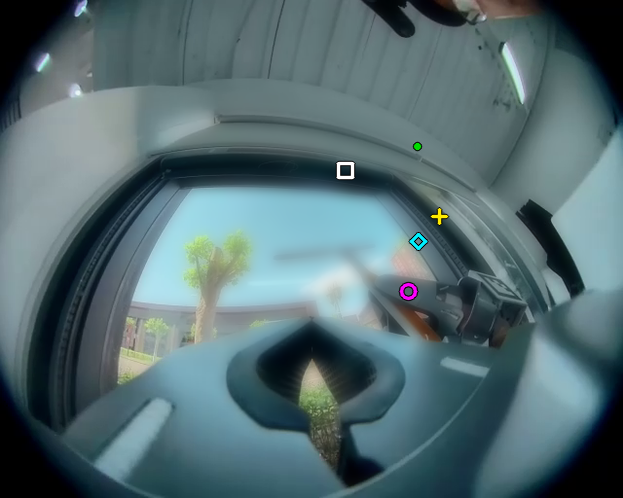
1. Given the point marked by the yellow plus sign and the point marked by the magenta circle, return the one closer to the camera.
the point marked by the magenta circle
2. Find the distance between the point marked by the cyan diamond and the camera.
around 38.6 cm
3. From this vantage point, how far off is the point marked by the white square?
around 44.4 cm
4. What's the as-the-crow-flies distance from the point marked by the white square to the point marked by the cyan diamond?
around 31.9 cm
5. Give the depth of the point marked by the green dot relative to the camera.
around 109.4 cm
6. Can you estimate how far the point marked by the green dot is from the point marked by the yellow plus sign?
around 132.2 cm
